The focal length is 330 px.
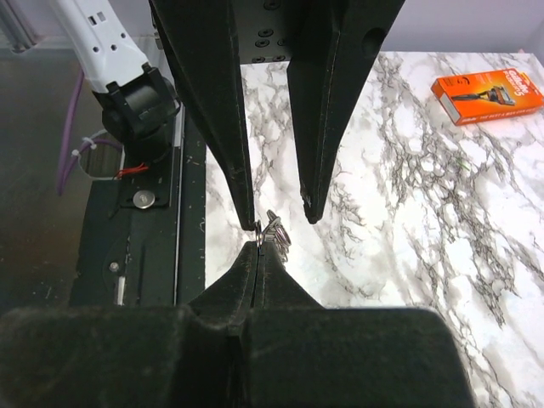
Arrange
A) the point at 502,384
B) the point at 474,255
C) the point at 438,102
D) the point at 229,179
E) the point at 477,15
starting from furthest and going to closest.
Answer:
the point at 477,15 > the point at 438,102 > the point at 474,255 > the point at 502,384 > the point at 229,179

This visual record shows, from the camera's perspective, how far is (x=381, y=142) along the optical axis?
0.57 meters

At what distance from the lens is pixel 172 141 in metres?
0.52

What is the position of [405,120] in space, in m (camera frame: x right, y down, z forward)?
(0.234, -0.153, 0.595)

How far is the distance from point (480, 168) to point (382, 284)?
0.932 feet

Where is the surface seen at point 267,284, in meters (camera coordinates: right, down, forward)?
(-0.002, 0.022, 0.095)

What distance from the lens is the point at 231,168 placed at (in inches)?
4.94

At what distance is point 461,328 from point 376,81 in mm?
456

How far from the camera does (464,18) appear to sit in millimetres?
684

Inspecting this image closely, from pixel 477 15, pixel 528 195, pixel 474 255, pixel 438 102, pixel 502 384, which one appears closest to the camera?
pixel 502 384

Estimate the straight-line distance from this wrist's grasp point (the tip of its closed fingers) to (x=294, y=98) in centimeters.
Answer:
7.1

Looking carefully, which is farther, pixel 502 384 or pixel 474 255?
pixel 474 255

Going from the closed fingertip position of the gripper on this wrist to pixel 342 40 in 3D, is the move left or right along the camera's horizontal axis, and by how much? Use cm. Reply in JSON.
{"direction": "right", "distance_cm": 2.7}

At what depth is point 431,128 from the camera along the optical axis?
1.936 ft

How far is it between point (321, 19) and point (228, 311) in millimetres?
95

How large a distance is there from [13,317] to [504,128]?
2.433 feet

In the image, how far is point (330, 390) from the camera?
2.9 cm

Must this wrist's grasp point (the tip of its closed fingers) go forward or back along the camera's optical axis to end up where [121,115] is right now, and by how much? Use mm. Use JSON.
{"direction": "forward", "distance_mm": 242}

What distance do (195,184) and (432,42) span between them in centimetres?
60.9

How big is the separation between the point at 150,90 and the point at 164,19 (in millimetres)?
347

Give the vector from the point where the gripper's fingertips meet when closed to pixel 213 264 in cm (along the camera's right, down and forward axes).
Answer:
(-7.4, 5.8, 29.1)

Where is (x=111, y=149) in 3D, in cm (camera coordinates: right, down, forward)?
(-25.4, -8.8, 51.8)

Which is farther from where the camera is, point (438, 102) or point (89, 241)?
point (438, 102)

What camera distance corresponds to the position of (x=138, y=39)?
25.58 inches

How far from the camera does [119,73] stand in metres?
0.38

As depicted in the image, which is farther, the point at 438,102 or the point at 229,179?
the point at 438,102

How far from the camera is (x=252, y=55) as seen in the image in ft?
0.50
